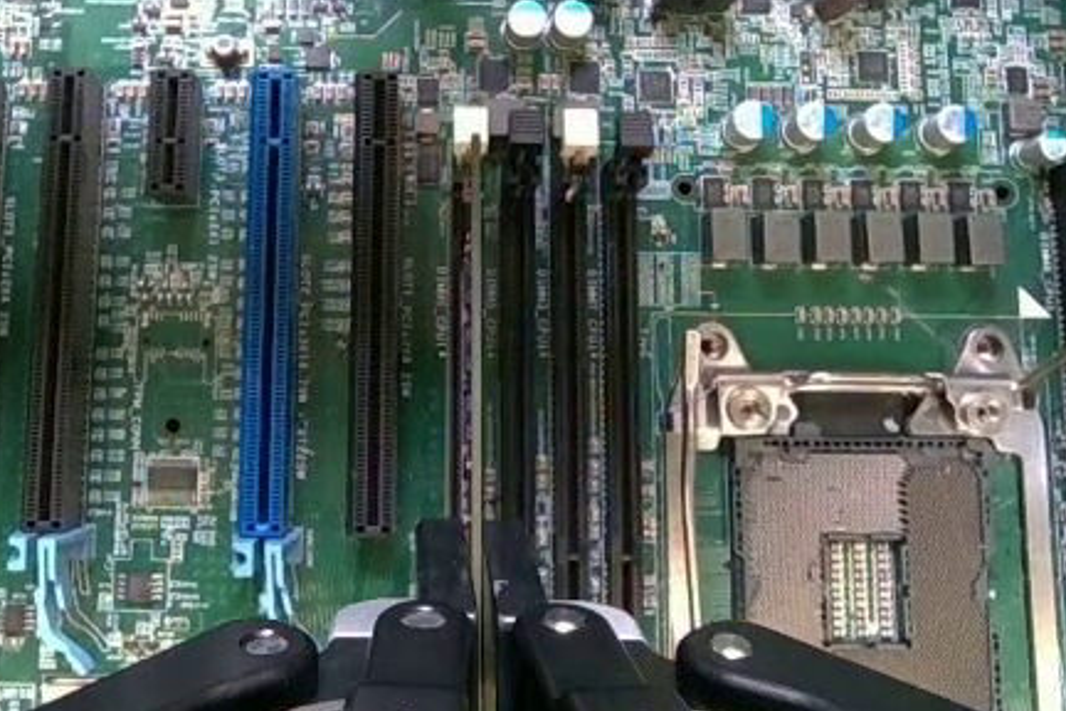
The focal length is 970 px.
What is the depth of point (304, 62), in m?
0.201
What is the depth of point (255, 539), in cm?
17.8
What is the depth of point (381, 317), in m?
0.191
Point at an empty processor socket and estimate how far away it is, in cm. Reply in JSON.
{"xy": [859, 576], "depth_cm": 18.8}
